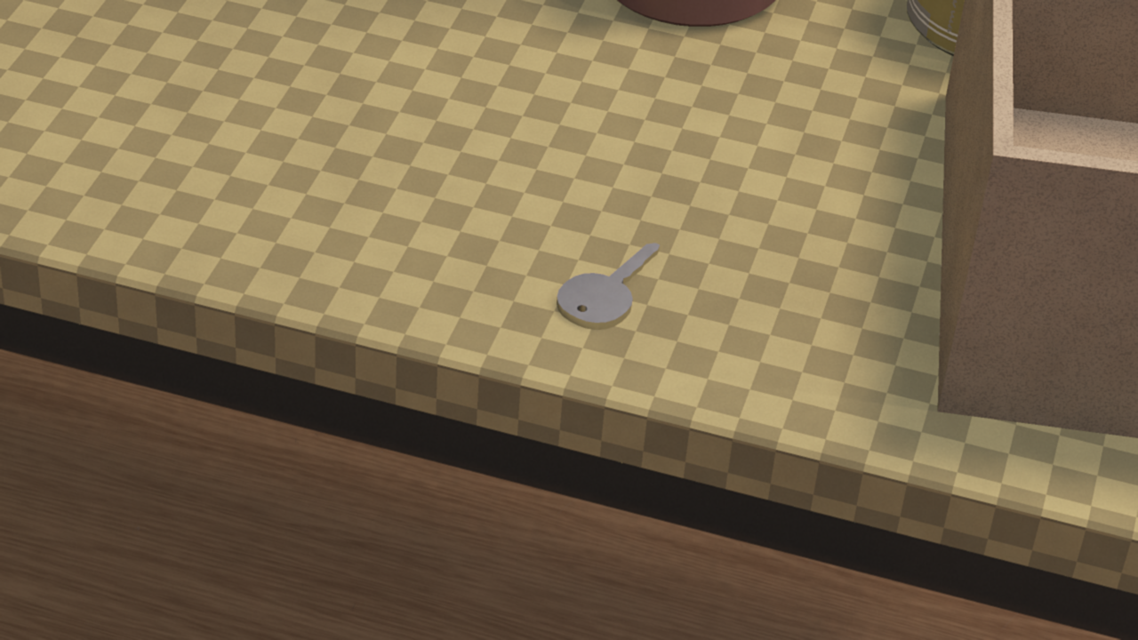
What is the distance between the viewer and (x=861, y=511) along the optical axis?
3.028 ft

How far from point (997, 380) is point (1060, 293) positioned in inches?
1.83

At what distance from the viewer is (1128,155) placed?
3.459 ft

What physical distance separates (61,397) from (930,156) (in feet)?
3.79

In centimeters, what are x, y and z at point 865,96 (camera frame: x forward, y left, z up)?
(107.9, -12.7, 9.6)

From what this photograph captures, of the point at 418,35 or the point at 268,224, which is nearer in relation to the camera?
the point at 268,224

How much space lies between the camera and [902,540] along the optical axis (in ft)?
6.31

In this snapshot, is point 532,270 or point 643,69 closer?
point 532,270

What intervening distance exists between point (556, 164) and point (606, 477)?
96.3cm

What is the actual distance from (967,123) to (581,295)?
0.16 metres

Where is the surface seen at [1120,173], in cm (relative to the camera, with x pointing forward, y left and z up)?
(85.2, -18.6, 4.9)

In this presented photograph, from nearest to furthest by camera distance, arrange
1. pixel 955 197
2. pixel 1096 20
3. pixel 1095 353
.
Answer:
pixel 1095 353, pixel 955 197, pixel 1096 20

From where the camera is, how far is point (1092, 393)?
3.011 feet

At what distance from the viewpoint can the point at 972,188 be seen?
0.91 metres

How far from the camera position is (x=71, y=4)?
3.589ft

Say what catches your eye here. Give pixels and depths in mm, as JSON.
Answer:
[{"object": "key", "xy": [602, 293], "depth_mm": 966}]

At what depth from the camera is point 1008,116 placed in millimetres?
871

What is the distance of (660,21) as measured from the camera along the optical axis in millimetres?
1111
